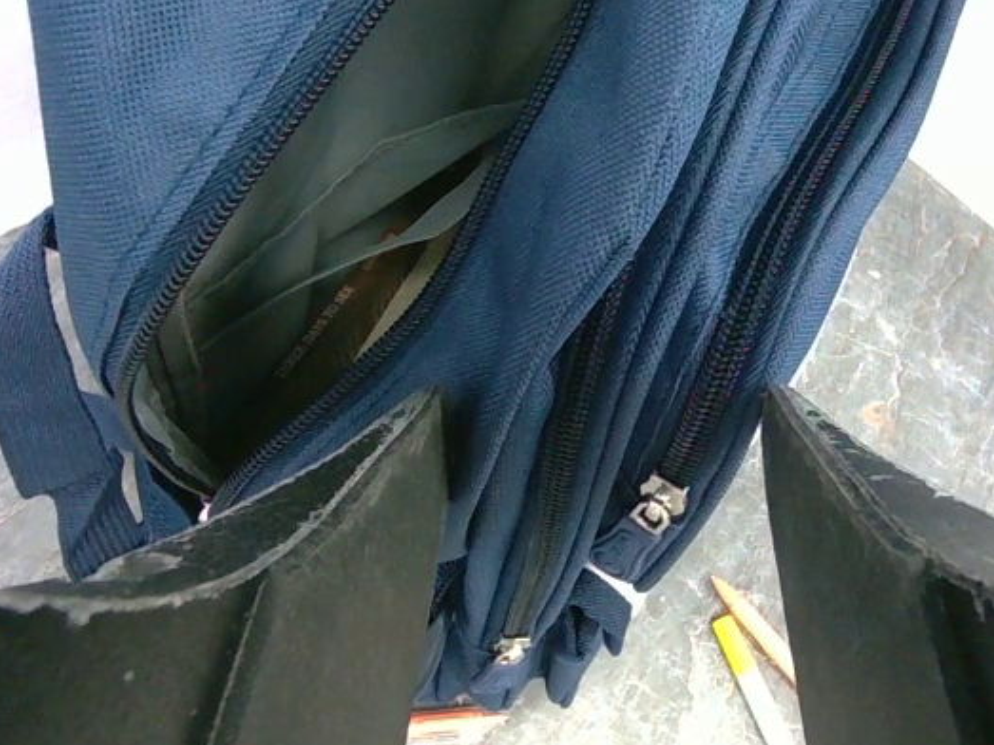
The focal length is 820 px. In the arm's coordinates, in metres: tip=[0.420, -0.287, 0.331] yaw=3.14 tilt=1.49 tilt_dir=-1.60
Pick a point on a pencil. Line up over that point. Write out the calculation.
Pencil: pixel (744, 611)
Where the gripper would land: (604, 415)
Error right in the image ~ 0.167 m
Error up in the image ~ 0.050 m (measured parallel to the ground, though from here the point appears below the landing spot)
Image right, in the arm's axes = (cos(yaw), sin(yaw)) = (cos(3.14), sin(3.14)) = (-1.000, 0.002)
Image up, in the arm's axes = (-sin(yaw), cos(yaw)) = (-0.002, -1.000)
Move = error right * image right + error up * image up = 0.167 * (-1.000, 0.002) + 0.050 * (-0.002, -1.000) = (-0.167, -0.050) m
Goal = tip + move = (0.420, -0.287) + (-0.167, -0.050) = (0.253, -0.337) m
Distance to move = sqrt((-0.167)**2 + (-0.050)**2) = 0.174 m
Lined up already (within 0.02 m)? 0.174 >= 0.02, so no
